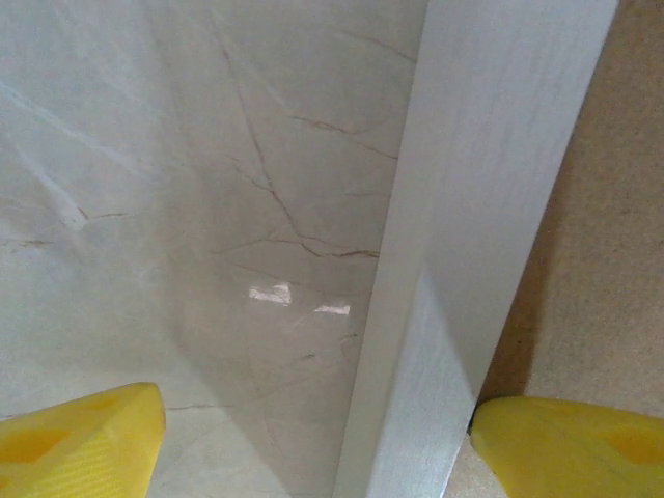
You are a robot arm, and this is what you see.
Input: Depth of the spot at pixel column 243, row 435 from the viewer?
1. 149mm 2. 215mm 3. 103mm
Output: 3
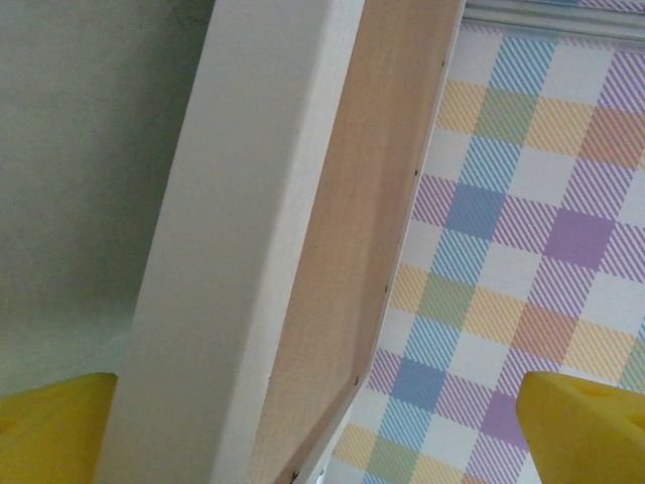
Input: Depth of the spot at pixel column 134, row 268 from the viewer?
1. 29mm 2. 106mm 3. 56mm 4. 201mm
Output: 2
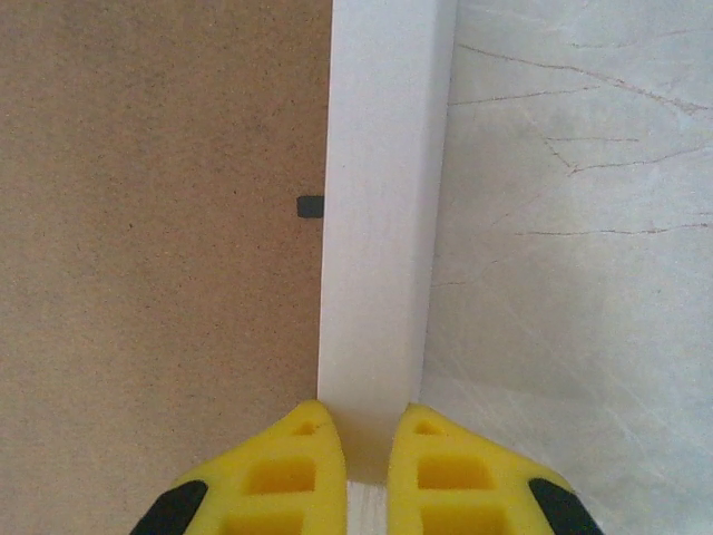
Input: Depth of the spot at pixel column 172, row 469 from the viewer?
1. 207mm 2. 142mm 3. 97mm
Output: 2
